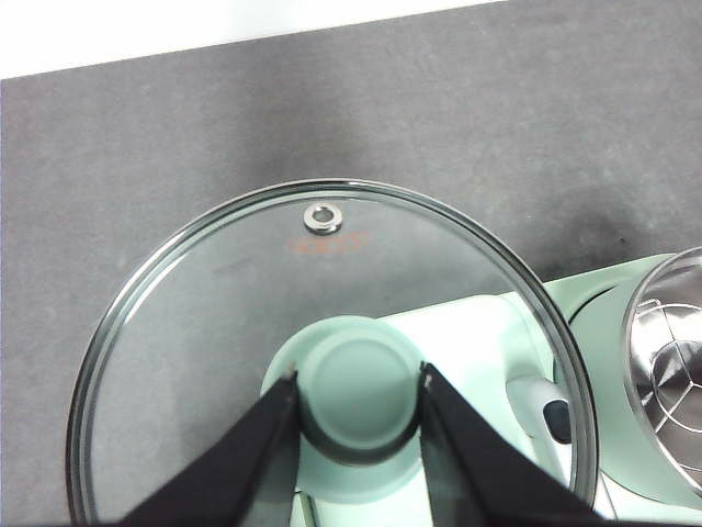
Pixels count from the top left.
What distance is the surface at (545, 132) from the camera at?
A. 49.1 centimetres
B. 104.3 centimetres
A.
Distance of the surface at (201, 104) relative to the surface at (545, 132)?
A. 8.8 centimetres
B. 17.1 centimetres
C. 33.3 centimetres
C.
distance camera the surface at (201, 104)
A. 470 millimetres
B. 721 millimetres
A.
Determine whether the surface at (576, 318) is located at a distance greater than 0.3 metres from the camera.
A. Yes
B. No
A.
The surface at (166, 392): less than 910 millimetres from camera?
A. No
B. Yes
B.
